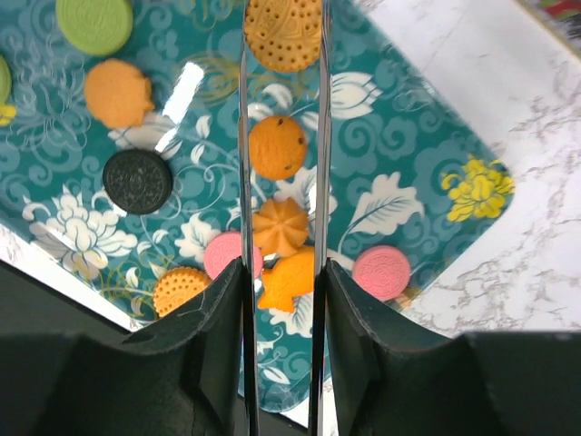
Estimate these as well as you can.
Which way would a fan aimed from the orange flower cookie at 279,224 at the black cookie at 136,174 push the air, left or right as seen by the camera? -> Left.
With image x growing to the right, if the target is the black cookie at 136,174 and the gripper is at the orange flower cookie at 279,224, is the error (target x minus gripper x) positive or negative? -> Negative.
